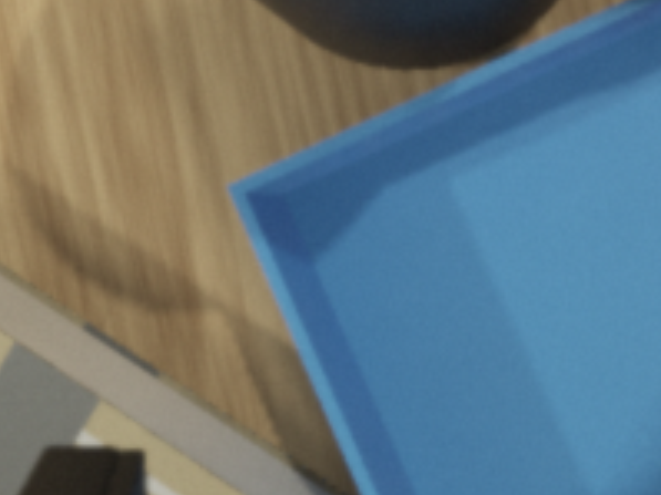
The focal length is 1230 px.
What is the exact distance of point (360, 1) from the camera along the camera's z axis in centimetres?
13.8

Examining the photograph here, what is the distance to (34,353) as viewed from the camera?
0.189 meters

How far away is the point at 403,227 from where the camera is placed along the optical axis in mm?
208

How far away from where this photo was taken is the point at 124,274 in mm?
220

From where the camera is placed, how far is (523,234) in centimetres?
20.5
